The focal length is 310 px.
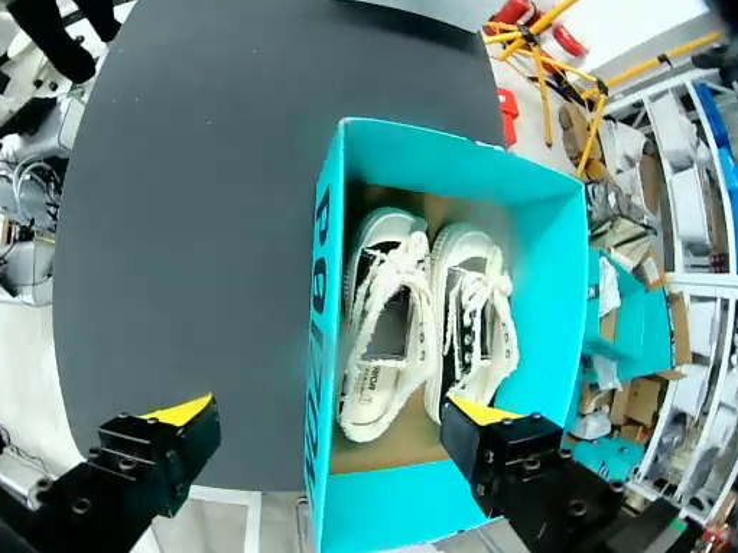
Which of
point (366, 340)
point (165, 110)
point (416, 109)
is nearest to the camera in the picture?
point (366, 340)

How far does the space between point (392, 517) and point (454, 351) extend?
212mm

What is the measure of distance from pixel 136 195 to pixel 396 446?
0.49 metres

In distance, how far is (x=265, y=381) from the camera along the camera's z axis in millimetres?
336

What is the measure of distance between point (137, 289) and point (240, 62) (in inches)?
13.50

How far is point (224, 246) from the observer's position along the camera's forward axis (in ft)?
1.06

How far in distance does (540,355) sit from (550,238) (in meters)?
0.15

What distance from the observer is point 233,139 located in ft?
1.07

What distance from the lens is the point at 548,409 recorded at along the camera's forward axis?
303mm

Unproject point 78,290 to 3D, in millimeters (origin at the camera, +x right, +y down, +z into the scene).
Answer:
(-380, 11, 264)

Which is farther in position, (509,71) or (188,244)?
(509,71)

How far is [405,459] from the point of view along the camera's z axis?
38.0cm

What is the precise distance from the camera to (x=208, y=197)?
12.55 inches

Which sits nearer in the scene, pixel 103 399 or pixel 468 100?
pixel 103 399

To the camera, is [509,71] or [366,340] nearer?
[366,340]

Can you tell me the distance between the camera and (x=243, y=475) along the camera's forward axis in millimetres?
324

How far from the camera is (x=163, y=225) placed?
0.30 metres

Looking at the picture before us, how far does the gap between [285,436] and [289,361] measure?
10.5 cm

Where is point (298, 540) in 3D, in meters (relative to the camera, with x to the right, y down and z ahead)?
(-0.280, 1.189, 0.956)

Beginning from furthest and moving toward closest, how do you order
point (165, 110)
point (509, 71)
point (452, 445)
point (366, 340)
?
point (509, 71) → point (165, 110) → point (366, 340) → point (452, 445)

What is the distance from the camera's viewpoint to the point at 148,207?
0.30 metres

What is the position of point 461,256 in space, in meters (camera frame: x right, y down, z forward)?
(0.108, -0.024, 0.345)

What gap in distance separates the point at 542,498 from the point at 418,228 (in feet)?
0.97
